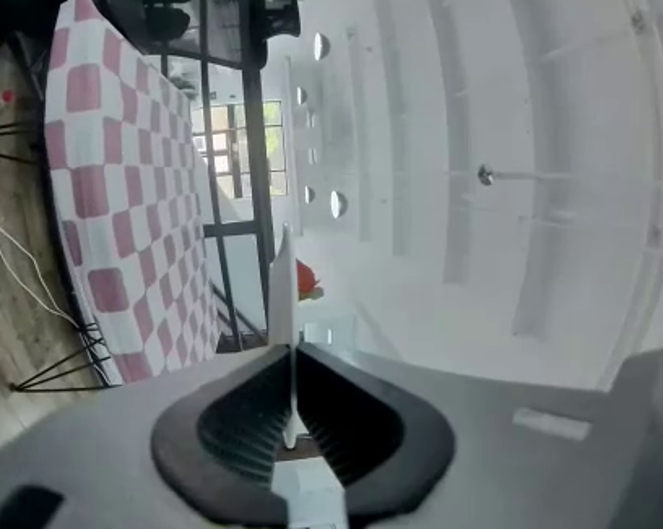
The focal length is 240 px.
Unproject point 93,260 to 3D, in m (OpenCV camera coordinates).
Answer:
(-0.429, 0.007, 0.322)

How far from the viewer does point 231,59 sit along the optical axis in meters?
0.652

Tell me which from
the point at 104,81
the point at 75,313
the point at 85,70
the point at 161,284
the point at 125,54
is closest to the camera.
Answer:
the point at 85,70

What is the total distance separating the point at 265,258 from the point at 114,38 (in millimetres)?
1024

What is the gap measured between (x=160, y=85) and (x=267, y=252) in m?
0.834

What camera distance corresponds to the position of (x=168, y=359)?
0.537 meters

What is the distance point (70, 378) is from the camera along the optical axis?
78.2 cm

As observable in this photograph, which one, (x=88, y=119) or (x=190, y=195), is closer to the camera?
(x=88, y=119)

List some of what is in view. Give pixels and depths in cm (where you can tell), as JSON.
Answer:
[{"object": "plate", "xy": [283, 302]}, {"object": "table", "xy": [116, 189], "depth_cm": 34.1}]

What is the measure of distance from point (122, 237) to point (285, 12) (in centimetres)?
103.2

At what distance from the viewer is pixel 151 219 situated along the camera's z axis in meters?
0.498

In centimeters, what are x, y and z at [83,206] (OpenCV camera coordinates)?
(-42.9, -8.9, 28.8)

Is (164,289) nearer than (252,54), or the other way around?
(164,289)

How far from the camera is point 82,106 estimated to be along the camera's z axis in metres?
0.229

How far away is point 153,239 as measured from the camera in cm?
50.7

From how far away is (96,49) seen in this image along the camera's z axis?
8.22 inches

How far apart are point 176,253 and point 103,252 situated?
1.095 feet

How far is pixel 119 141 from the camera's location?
335 mm
